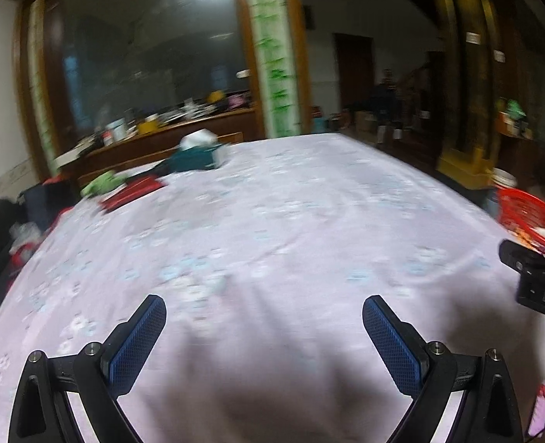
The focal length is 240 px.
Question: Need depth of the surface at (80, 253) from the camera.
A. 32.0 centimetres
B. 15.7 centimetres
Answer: A

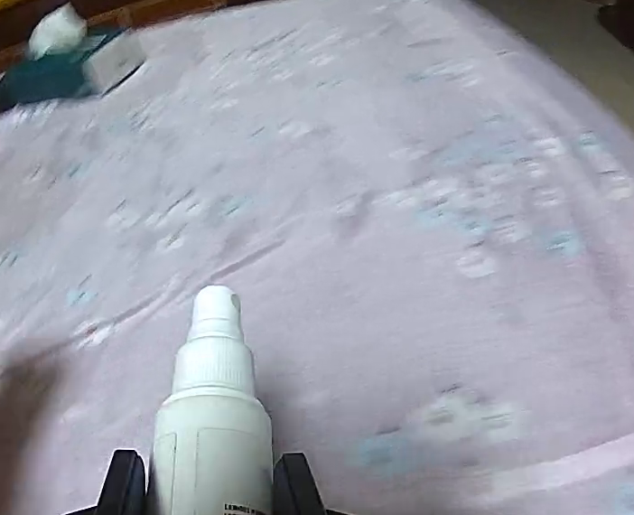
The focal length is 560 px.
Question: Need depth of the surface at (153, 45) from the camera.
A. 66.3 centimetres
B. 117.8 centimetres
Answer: A

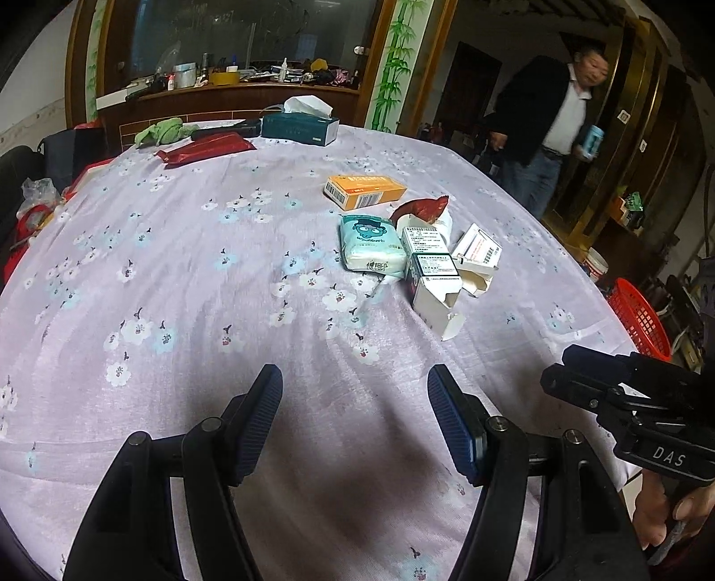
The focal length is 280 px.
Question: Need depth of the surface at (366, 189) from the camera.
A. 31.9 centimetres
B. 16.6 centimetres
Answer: A

